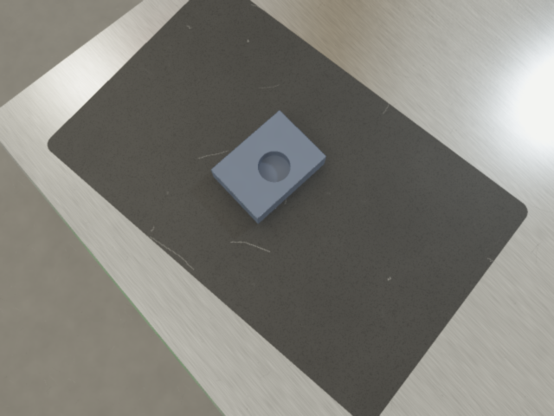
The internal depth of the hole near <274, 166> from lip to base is 0.4 inches.
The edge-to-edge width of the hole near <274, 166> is 1.1 inches.
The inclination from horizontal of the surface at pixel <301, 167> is 0°.
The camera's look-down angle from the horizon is 76°.
